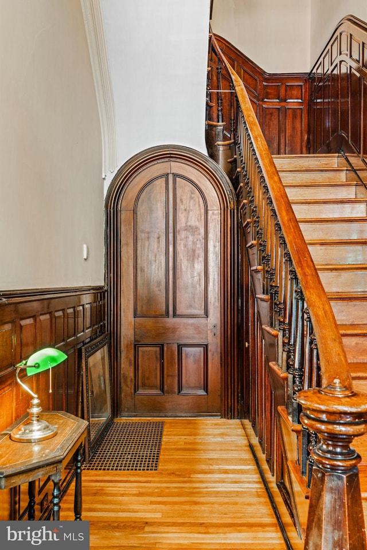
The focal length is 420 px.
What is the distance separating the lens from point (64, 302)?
2.65m

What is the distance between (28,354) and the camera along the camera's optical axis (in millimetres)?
2055

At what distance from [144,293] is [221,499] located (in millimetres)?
2019

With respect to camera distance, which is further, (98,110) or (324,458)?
(98,110)

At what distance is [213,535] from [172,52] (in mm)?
3450

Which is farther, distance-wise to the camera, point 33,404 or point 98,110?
point 98,110

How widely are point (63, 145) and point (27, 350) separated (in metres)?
1.33

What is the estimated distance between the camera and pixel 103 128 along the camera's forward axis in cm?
382

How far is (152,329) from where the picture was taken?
13.3 ft

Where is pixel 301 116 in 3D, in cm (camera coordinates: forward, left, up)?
(554, -154, 207)

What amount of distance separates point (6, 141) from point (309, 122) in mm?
4523

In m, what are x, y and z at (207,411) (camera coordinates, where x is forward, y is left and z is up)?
(4.04, -0.23, -1.29)

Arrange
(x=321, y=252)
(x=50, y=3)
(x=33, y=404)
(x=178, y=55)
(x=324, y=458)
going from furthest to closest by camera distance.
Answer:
(x=178, y=55) > (x=321, y=252) > (x=50, y=3) > (x=33, y=404) > (x=324, y=458)

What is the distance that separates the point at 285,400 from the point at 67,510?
139 cm

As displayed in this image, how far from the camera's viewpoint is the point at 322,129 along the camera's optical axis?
15.6 feet

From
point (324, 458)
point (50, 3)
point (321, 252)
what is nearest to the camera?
point (324, 458)

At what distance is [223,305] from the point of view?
13.2ft

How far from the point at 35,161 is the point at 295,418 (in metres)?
1.76

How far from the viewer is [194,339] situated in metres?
4.05

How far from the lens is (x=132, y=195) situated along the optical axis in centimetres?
409

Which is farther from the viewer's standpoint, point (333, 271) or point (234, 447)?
point (234, 447)

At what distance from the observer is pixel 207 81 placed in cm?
394

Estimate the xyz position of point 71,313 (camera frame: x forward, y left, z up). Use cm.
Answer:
(281, 74, -25)
